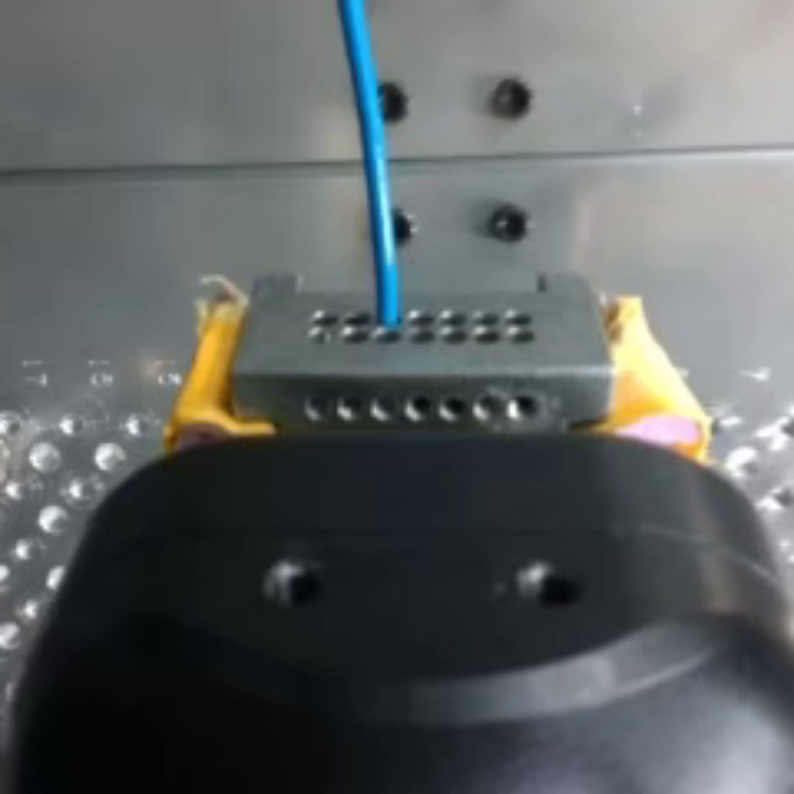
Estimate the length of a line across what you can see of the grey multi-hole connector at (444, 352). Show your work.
True size ≈ 4.2 cm
Edges: (239, 352), (607, 352)
Size in pixels = 607 - 239 = 368 px
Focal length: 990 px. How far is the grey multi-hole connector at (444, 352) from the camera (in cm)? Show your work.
Distance from the camera = focal length * true size / size in pixels = 990 * 4.2 / 368 = 11.3 cm
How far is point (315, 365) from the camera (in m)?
0.113
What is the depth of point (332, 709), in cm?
6.4
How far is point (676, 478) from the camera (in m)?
0.084
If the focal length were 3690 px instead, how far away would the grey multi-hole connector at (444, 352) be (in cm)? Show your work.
Distance from the camera = focal length * true size / size in pixels = 3690 * 4.2 / 368 = 42.1 cm
